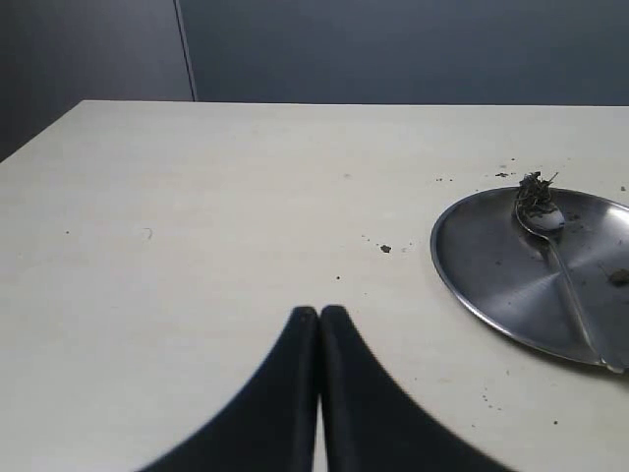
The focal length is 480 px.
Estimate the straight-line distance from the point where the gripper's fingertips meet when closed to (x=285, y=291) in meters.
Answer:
0.256

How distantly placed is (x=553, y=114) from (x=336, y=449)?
656mm

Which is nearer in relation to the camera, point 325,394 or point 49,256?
point 325,394

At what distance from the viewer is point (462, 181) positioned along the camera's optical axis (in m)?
0.498

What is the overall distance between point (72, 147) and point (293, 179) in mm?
282

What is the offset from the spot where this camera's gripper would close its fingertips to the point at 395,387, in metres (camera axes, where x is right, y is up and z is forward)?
(0.012, 0.003, -0.038)

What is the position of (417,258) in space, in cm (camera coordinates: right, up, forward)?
(8.6, -3.6, 40.1)

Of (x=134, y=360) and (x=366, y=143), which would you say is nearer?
(x=134, y=360)

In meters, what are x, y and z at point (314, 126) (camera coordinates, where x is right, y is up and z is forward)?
(0.003, 0.112, 0.619)

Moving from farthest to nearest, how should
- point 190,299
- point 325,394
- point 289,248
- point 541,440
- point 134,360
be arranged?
point 289,248
point 190,299
point 134,360
point 541,440
point 325,394

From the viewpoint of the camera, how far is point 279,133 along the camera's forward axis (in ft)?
1.989

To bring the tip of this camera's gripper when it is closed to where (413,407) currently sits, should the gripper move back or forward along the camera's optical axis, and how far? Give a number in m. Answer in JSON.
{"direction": "back", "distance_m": 0.045}

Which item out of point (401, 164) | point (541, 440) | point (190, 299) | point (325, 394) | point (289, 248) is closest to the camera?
point (325, 394)

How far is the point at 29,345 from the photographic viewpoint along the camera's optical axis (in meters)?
0.338

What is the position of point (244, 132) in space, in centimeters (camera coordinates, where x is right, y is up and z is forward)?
(-8.7, 10.4, 61.2)

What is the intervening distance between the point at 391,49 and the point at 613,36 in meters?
0.366

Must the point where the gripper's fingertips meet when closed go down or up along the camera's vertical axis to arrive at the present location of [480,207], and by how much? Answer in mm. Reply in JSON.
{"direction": "up", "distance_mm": 37}

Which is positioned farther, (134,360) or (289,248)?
(289,248)

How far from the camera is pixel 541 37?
83.8cm

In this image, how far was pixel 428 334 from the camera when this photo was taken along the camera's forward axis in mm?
334

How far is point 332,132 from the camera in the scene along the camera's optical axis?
604 mm

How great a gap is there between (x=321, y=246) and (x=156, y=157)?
25.5 cm

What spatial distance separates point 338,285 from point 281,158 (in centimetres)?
21.8

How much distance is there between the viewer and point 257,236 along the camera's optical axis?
0.431m

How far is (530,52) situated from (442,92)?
0.158 m

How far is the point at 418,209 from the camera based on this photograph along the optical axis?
0.458 metres

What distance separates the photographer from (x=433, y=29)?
864 mm
